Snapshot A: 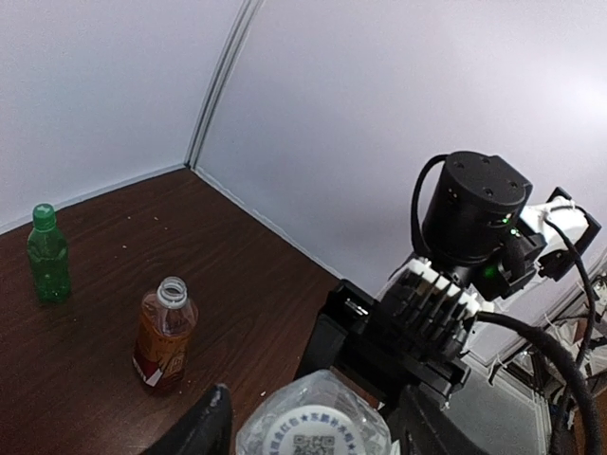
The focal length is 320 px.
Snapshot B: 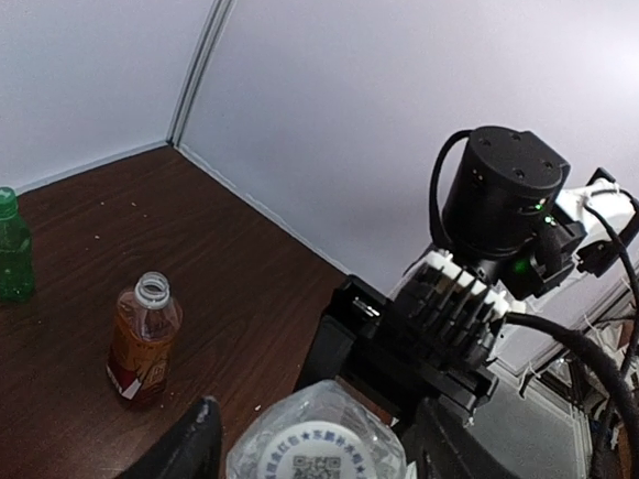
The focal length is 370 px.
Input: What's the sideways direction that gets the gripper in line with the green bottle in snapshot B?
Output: left
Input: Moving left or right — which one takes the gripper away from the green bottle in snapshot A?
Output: right
